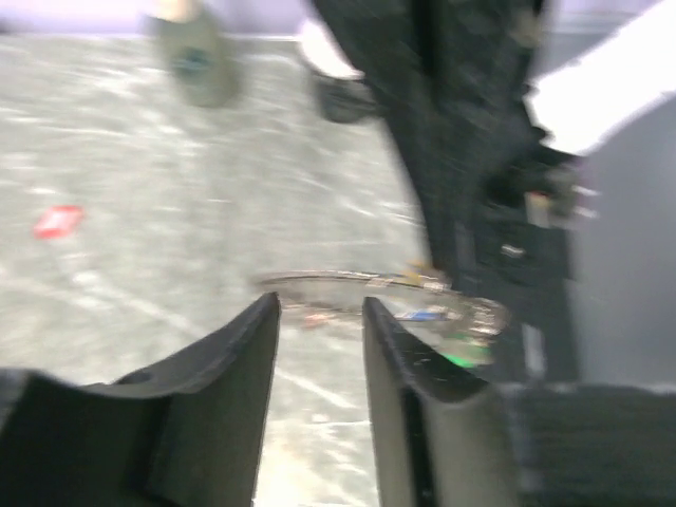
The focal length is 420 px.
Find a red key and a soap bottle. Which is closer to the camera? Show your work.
Red key: pixel (59, 221), depth ≈ 52.7 cm
Soap bottle: pixel (198, 55), depth ≈ 47.8 cm
Comparison: 47.8 < 52.7
Closer to the camera: soap bottle
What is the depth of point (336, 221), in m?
0.516
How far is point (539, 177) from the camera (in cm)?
40.3
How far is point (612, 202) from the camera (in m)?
0.510
